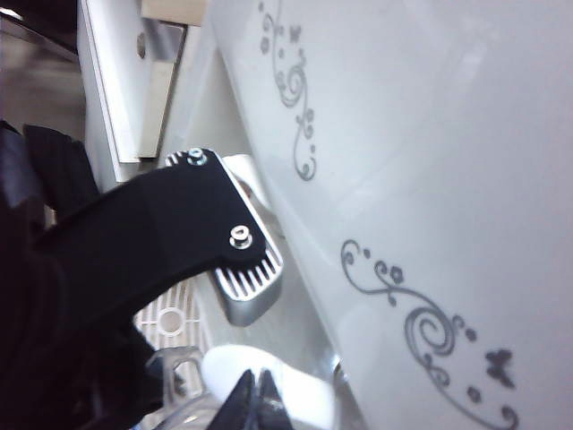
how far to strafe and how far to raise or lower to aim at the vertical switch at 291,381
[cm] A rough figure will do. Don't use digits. Right by one centimetre, down by three centimetres
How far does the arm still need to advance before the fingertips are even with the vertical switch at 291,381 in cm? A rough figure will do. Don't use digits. Two centimetres
